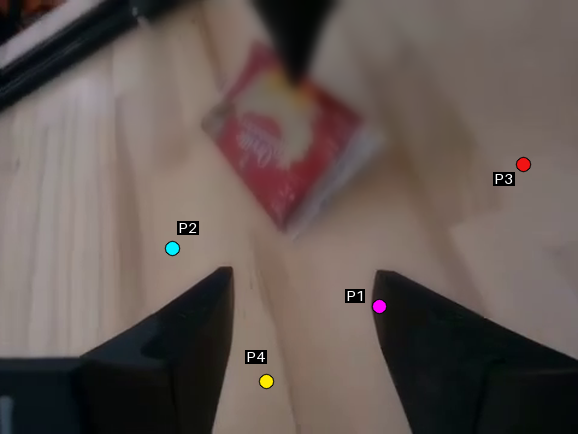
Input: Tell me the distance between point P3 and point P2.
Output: 280 mm
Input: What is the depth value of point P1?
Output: 100 mm
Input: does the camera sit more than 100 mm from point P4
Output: Yep
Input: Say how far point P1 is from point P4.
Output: 195 mm
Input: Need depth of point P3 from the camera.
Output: 264 mm
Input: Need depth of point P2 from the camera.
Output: 347 mm
